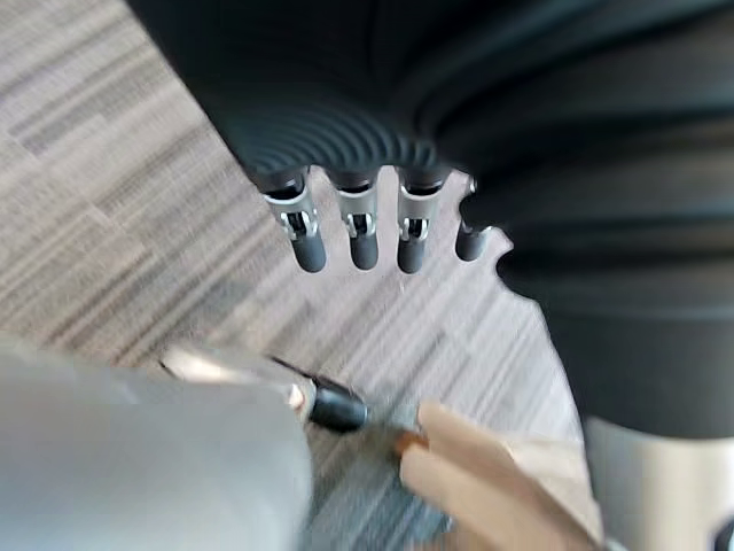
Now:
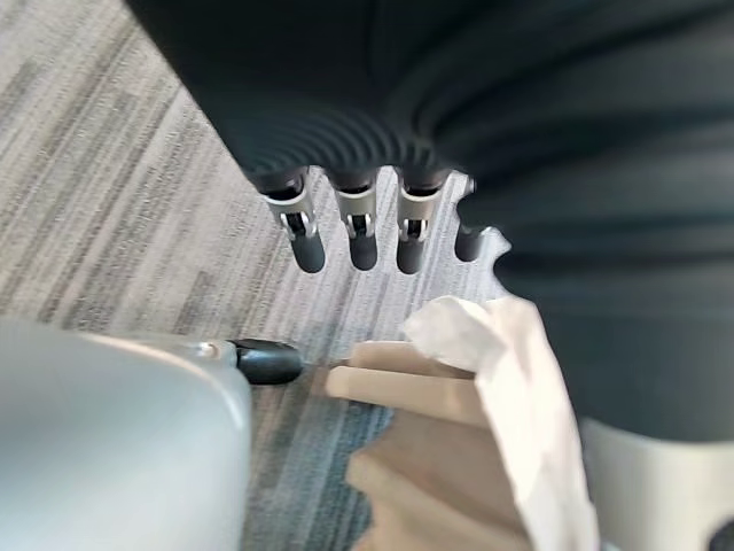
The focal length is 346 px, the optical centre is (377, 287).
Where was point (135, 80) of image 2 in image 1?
hidden
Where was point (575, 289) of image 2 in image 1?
on the gripper
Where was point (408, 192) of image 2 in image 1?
on the gripper
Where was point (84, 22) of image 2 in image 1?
hidden
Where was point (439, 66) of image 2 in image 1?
on the gripper
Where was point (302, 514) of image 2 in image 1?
out of view
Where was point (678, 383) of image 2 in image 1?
on the gripper
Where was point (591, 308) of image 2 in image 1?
on the gripper
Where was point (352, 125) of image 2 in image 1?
on the gripper
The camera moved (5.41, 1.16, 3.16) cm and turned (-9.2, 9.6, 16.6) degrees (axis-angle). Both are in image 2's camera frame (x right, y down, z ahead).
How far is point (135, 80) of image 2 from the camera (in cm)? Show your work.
Same point in image 1: hidden, so can't triangulate
Depth ~ 55.0 cm
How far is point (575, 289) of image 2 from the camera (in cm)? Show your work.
Same point in image 1: it moves with the camera, so can't triangulate
Depth ~ 6.0 cm
